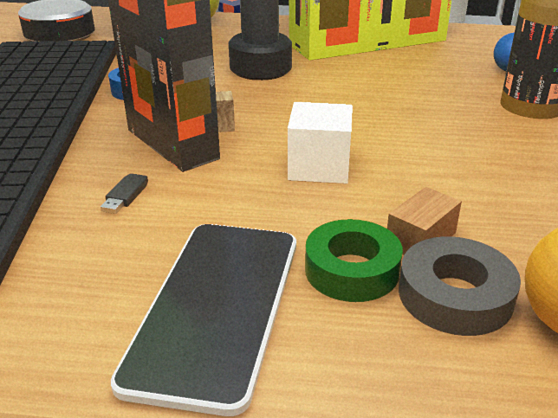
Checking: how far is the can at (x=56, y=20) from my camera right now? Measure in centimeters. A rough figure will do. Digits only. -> 73
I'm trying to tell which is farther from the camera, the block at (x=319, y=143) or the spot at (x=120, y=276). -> block at (x=319, y=143)
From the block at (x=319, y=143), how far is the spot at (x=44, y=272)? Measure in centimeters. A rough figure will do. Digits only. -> 21
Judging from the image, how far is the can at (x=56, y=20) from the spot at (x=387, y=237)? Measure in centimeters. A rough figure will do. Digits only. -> 54
